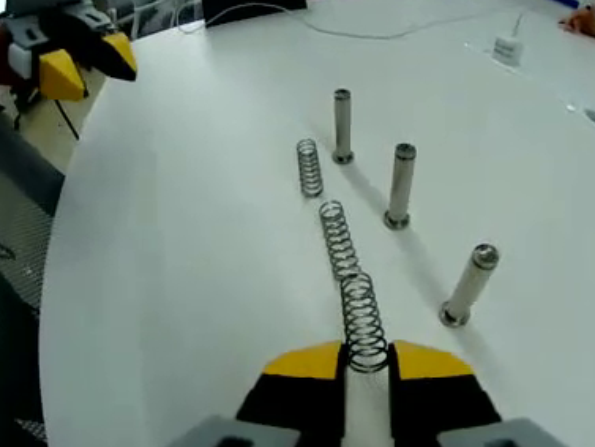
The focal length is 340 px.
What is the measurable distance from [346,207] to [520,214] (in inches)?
4.97

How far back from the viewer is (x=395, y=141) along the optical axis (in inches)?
10.46

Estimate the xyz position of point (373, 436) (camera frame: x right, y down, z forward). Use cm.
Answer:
(2.9, 10.0, 12.8)

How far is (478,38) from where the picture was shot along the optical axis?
0.449 metres

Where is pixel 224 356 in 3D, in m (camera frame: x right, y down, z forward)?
(-0.041, 0.070, 0.164)

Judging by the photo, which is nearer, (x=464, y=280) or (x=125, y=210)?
(x=464, y=280)

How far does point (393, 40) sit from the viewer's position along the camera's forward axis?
44.1 cm

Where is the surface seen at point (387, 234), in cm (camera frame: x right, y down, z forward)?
(5.6, 0.7, 20.4)

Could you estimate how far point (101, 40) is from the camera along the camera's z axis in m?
0.182

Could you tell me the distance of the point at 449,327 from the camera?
157 millimetres

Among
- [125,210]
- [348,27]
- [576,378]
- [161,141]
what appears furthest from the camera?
[348,27]

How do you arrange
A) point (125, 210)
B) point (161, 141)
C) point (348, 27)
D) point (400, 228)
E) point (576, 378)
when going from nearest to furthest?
point (576, 378)
point (400, 228)
point (125, 210)
point (161, 141)
point (348, 27)

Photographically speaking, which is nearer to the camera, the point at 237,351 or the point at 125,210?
the point at 237,351

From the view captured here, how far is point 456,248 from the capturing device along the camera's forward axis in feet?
0.621

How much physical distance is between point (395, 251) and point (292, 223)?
0.226 ft

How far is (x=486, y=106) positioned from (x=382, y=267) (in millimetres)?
238

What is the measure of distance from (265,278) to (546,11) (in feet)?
8.270

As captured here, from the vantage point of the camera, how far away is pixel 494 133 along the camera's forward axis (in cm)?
26.3

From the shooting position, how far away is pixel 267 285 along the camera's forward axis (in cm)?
19.1

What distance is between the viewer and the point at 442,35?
1.497 feet

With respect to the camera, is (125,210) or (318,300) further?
(125,210)

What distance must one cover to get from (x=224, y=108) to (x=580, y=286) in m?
0.356

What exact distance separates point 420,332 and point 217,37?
588mm
